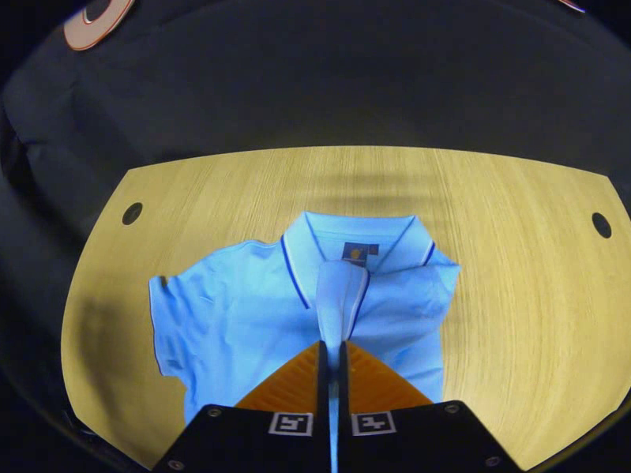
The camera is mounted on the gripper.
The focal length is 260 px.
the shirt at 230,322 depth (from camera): 0.251 metres
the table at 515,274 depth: 0.226 metres
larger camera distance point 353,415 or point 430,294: point 430,294
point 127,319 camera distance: 0.271 metres
